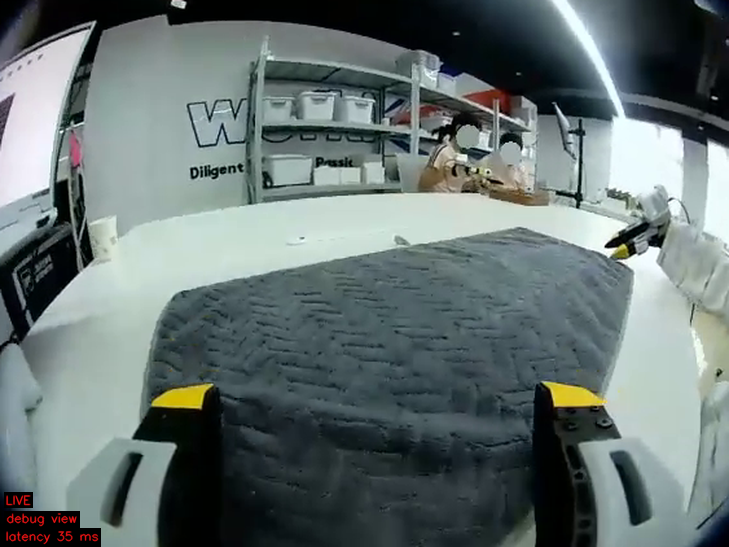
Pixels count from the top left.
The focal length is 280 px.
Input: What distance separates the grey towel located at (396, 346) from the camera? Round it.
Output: 20 cm.
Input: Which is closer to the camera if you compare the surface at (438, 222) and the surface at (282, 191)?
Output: The surface at (438, 222).
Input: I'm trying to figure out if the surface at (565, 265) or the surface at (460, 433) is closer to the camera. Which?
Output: The surface at (460, 433).
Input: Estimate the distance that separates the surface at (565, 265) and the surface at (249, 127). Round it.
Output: 266 cm.
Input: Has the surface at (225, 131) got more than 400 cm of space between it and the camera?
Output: No.
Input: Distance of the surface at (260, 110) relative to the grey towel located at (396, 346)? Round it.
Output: 209 cm.
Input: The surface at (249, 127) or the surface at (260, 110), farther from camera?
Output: The surface at (249, 127).
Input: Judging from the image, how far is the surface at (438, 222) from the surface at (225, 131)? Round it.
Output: 240 cm.
